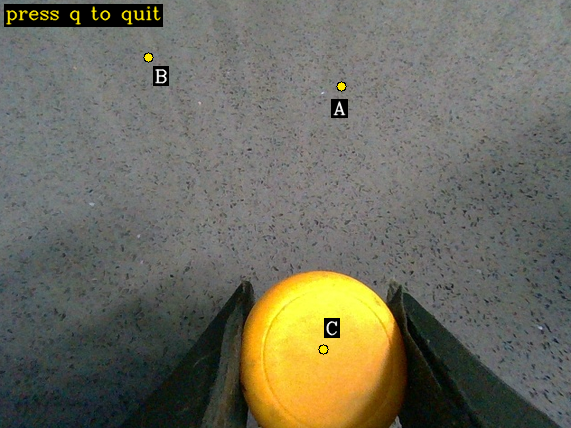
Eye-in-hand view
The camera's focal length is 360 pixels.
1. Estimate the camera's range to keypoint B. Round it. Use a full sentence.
Measured from the camera, keypoint B is 11 inches away.
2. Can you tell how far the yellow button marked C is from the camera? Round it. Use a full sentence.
The picture puts the yellow button marked C at a depth of 3 inches.
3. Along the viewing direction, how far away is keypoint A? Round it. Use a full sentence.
The depth at keypoint A is 10 inches.
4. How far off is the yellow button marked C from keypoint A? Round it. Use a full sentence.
distance from keypoint A to the yellow button marked C is roughly 9 inches
